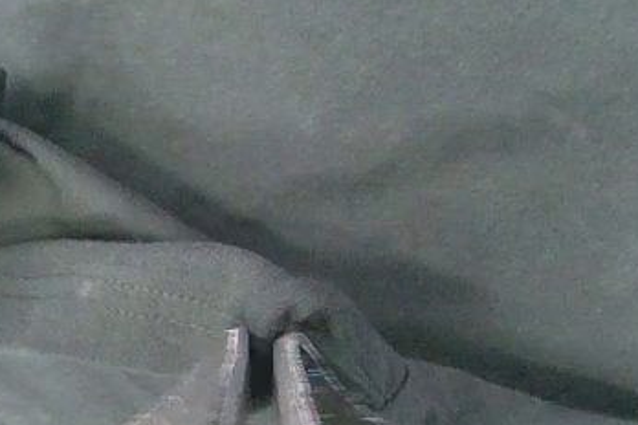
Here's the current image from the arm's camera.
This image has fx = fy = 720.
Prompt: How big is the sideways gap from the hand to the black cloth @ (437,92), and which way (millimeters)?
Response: right by 44 millimeters

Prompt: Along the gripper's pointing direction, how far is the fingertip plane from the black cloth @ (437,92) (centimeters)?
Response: about 6.5 centimeters

